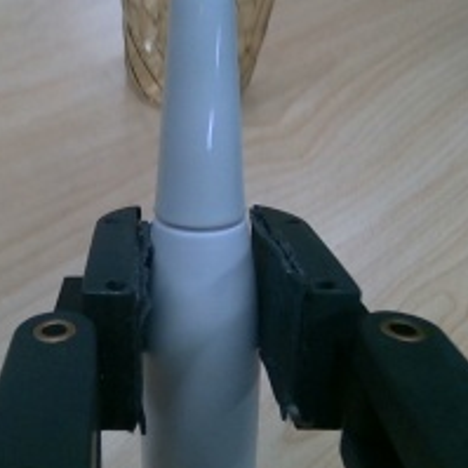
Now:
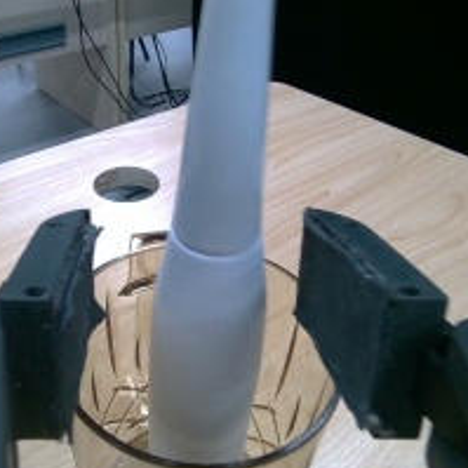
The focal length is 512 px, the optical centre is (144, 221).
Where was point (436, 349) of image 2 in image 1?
on the gripper
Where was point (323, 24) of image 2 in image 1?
out of view
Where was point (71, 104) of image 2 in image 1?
out of view
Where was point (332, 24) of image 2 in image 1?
out of view
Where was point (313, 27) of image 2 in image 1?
out of view
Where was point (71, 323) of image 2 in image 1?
on the gripper
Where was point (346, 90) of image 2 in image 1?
out of view
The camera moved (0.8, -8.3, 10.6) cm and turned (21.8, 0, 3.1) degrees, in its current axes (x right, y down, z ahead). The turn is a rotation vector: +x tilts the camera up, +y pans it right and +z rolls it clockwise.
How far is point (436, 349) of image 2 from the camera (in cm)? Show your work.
Match in image 1: it moves with the camera, so can't triangulate
Depth ≈ 7.2 cm
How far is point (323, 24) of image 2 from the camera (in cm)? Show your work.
Match in image 1: out of view, so can't triangulate
Depth ≈ 126.9 cm
